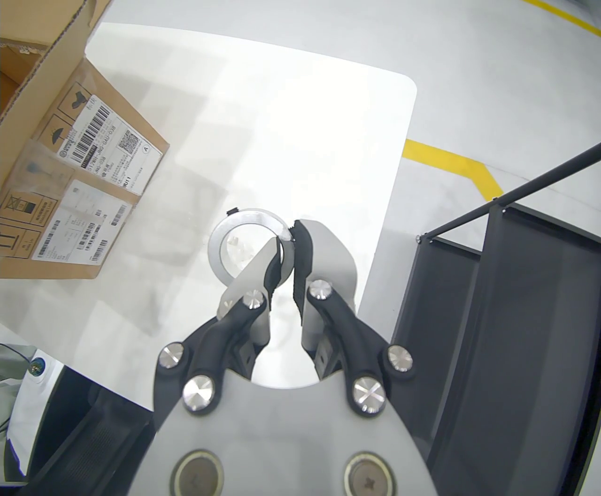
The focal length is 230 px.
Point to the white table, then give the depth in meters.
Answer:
(281, 117), 0.344 meters

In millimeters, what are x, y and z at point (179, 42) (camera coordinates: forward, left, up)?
(378, 205, 354)

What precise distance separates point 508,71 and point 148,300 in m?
1.797

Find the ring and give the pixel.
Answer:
(220, 242)

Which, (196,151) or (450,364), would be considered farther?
(450,364)

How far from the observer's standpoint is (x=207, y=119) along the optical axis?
35.1 cm

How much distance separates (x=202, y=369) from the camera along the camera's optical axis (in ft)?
0.206

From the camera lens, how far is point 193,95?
0.358m

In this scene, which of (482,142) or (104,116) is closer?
(104,116)

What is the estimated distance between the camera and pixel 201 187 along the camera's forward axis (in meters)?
0.336

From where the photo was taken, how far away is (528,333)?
460 millimetres

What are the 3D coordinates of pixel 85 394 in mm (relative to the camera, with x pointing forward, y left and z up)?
(570, 578, -431)

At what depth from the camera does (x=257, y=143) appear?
340 millimetres

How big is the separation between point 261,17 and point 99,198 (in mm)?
1444

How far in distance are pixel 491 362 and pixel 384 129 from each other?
53.6 centimetres

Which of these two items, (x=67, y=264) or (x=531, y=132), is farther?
(x=531, y=132)

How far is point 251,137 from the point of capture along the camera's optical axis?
342 millimetres

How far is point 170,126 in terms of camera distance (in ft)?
1.158

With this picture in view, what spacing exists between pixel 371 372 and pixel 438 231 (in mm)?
832
